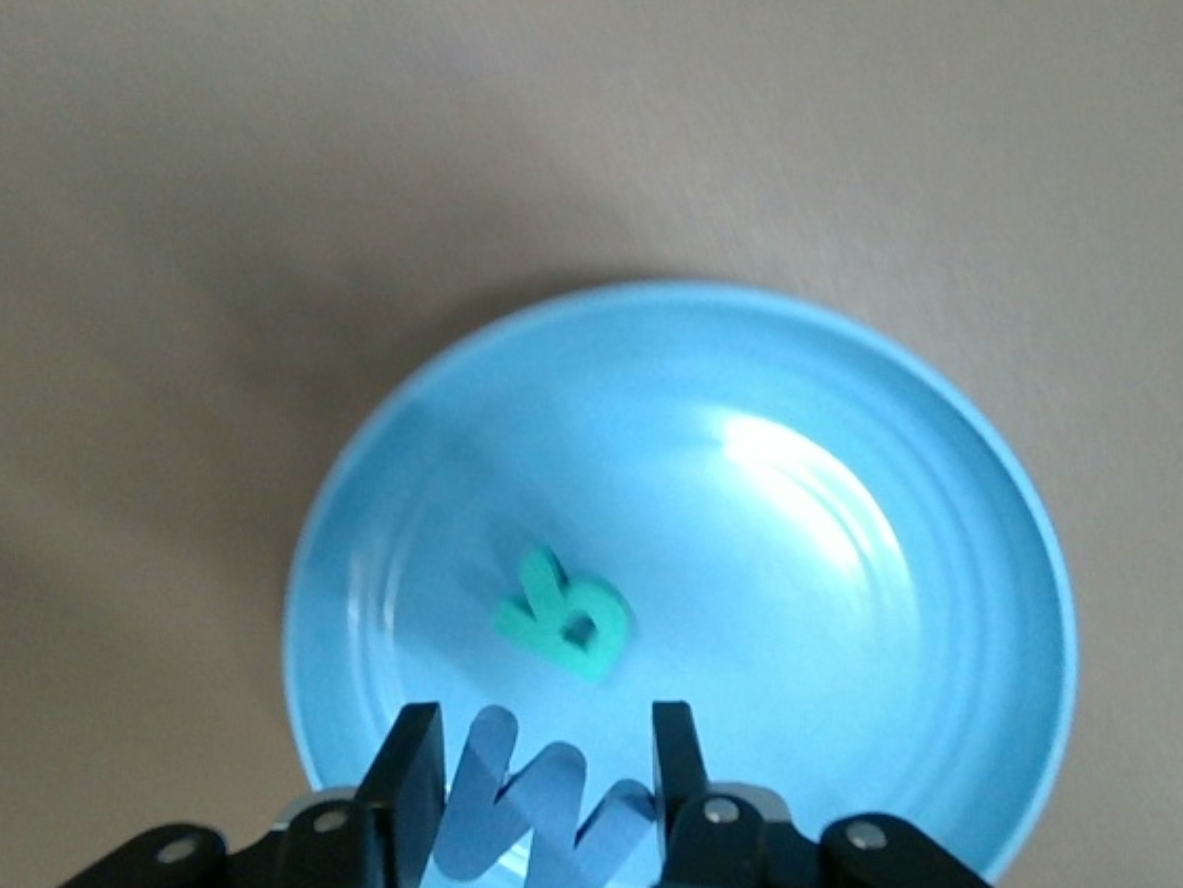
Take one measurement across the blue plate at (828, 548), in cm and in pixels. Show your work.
Actual size ≈ 18.4 cm
Edge pixels: (315, 507), (1072, 611)
Size in the image = √((1072 - 315)² + (611 - 507)²) = 764 px
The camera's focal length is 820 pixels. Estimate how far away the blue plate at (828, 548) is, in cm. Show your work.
Distance from the camera = focal length × actual size / size in the image = 820 × 18.4 / 764 = 19.7 cm
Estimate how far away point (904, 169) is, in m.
0.201
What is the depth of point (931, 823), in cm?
21.6
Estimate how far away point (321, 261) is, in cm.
20.9
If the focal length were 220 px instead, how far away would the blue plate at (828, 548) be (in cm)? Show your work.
Distance from the camera = focal length × actual size / size in the image = 220 × 18.4 / 764 = 5.3 cm
